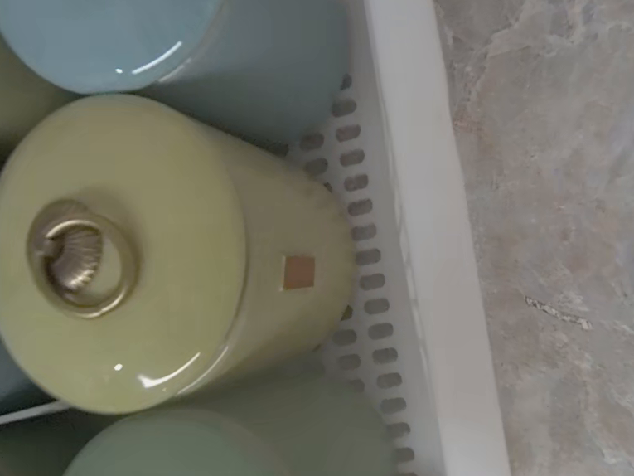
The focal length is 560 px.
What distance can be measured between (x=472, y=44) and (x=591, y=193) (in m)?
0.07

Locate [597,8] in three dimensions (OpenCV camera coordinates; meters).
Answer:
(0.109, -0.084, 0.204)

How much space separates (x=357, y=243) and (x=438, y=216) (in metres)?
0.12

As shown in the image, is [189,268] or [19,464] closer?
[189,268]

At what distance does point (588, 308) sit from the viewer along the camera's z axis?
0.20 metres

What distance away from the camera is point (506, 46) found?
0.22 m

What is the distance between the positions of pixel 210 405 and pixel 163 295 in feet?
0.11

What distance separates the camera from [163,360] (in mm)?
156

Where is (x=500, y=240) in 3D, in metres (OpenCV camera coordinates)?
(0.075, 0.001, 0.216)

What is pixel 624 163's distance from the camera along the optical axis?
196mm

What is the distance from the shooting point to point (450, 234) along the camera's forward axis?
11.5 centimetres

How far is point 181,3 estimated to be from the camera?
161mm

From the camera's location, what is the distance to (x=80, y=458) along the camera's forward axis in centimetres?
16.9

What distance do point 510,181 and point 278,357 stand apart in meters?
0.11

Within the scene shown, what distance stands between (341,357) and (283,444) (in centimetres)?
8.0

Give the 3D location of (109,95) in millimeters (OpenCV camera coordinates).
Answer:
(-50, -34, 168)

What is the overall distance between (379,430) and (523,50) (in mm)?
154

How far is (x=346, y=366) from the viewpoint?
24.0 centimetres

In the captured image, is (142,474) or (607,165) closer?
(142,474)

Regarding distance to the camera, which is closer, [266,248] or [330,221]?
[266,248]

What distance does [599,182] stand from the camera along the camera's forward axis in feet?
0.66
